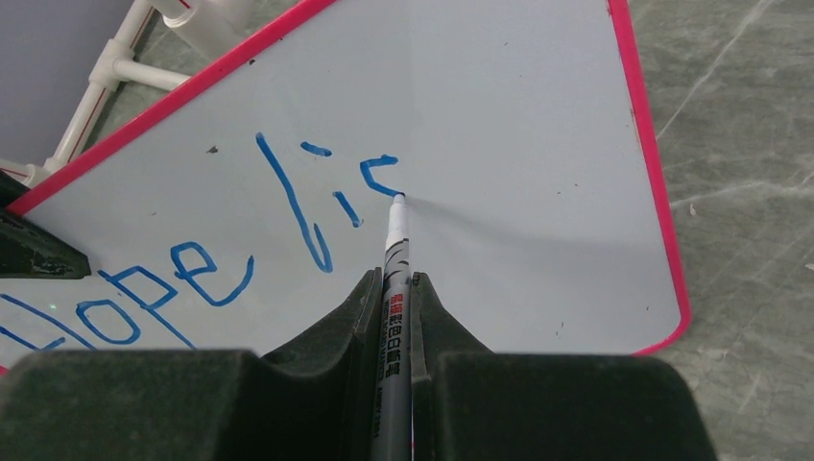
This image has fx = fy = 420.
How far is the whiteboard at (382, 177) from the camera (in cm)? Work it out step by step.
Physical span: about 27.1 cm
Opposite edges: (39, 185), (660, 172)
Span in pixels = sqrt((660 - 39)^2 + (185 - 172)^2) = 621 px
Distance from the camera = focal length * physical span / span in pixels = 420 * 27.1 / 621 = 18.3 cm
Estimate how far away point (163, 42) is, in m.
0.593
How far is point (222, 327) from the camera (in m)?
0.223
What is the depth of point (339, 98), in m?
0.160
